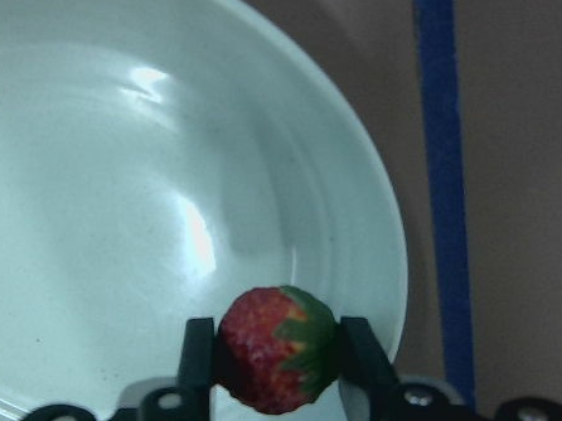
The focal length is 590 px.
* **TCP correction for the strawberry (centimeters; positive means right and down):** +0, -1
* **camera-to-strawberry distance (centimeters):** 14
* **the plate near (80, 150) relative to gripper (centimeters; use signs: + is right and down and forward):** -6, -5, +2
